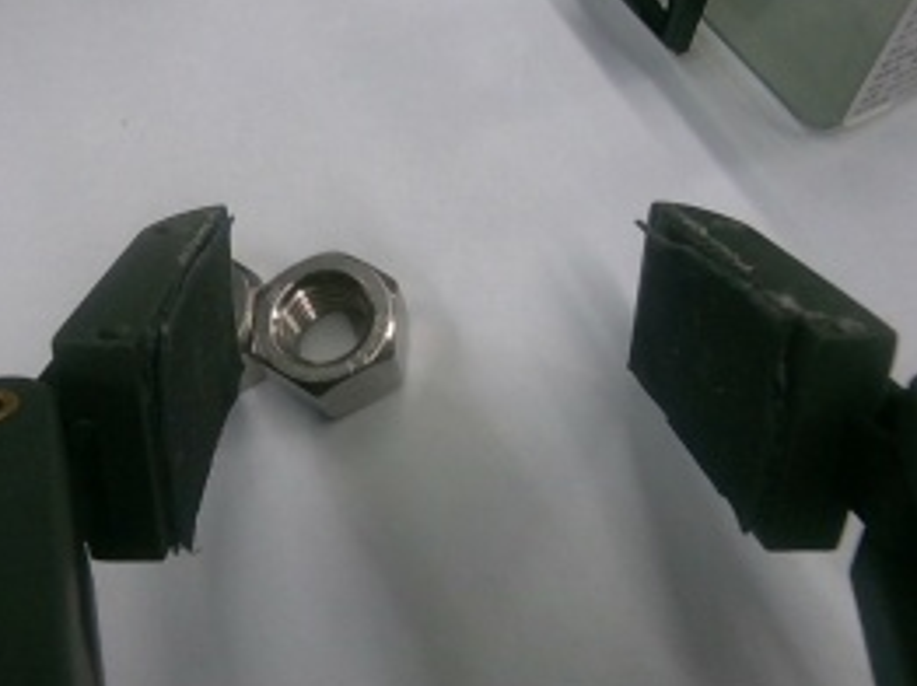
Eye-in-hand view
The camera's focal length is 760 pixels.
- What's the nut located at (x=330, y=285)'s width? Answer in cm.
- 2.1 cm
